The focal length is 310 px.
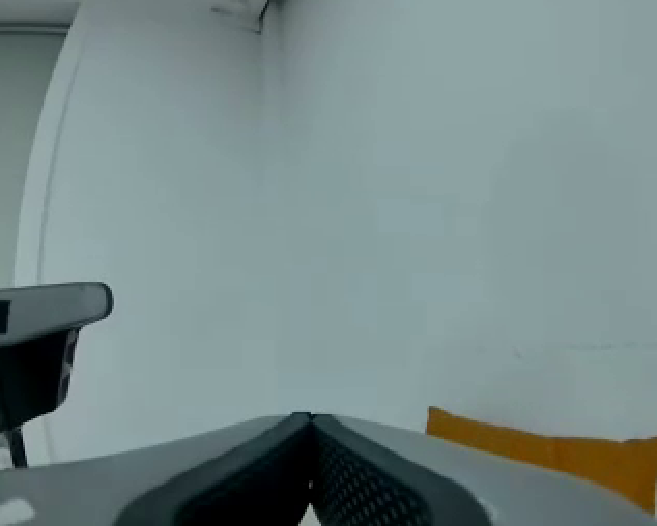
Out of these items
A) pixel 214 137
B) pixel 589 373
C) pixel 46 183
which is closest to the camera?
pixel 589 373

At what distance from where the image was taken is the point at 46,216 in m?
0.893

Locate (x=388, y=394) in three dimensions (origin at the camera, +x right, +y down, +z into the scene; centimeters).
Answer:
(14.6, 31.6, 71.4)

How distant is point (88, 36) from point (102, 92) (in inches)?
13.43

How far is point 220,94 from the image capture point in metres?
1.280

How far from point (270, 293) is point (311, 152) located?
1.886 ft

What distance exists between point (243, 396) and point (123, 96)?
1337mm

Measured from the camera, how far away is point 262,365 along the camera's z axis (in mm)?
1191

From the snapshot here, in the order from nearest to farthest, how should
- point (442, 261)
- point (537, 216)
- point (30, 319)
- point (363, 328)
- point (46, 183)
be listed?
1. point (30, 319)
2. point (537, 216)
3. point (442, 261)
4. point (363, 328)
5. point (46, 183)

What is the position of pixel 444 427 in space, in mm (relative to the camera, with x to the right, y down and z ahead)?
(207, 289, 498)

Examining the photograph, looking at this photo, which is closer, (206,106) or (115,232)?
(115,232)

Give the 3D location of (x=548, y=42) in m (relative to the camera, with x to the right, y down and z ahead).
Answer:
(0.377, -0.376, 0.412)

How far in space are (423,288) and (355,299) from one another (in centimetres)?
23.0

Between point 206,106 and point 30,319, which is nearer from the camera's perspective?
point 30,319

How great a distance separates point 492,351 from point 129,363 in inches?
44.21

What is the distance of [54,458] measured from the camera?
0.782m

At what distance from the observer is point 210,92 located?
1.258m

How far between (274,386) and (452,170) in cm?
103.2

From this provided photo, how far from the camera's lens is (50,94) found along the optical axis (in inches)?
36.31

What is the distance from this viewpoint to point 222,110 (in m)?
1.274

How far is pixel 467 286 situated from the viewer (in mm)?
568

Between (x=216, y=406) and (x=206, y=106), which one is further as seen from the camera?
(x=206, y=106)

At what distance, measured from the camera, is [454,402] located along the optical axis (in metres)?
0.564
